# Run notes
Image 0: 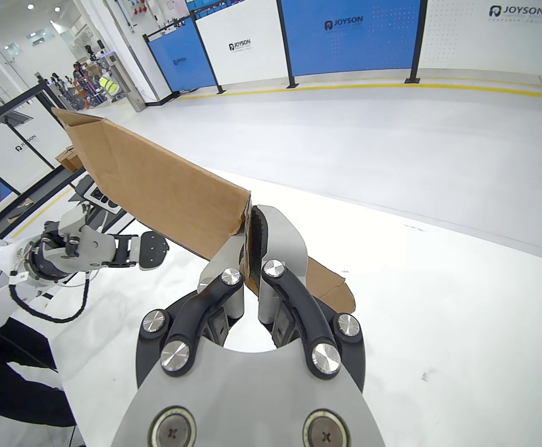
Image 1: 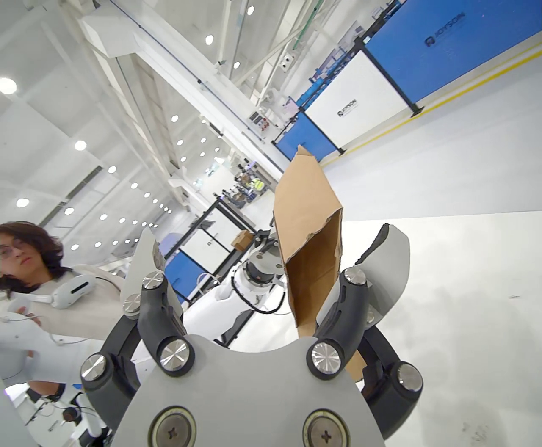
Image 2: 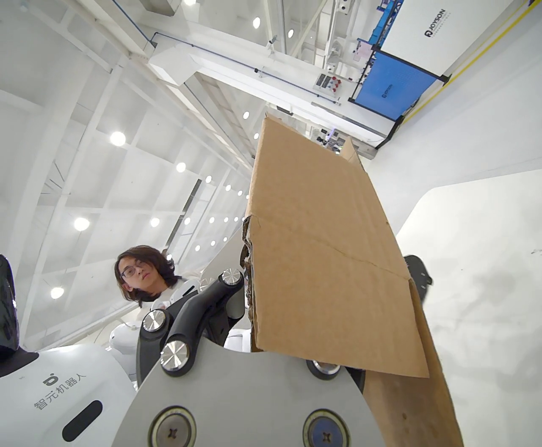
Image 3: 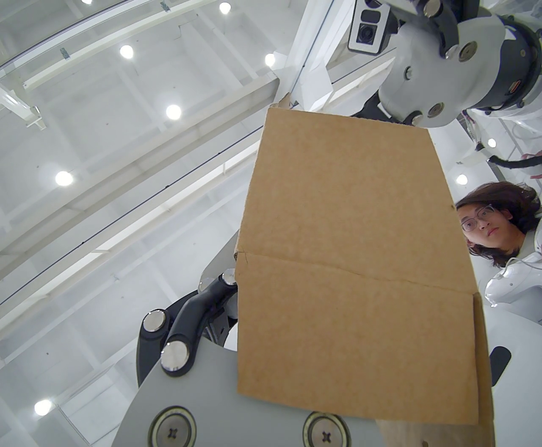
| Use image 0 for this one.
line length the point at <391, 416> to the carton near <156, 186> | 0.34 meters |
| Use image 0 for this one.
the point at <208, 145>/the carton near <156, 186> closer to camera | the carton near <156, 186> |
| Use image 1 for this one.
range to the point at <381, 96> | 2.49 meters |
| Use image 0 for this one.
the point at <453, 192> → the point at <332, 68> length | 2.06 meters |
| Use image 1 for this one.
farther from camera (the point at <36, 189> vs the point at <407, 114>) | the point at <36, 189> |
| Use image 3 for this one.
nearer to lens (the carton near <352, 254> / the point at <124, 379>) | the carton near <352, 254> |
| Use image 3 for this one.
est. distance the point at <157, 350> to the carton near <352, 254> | 0.07 meters |
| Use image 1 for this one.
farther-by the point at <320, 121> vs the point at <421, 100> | 1.14 meters |
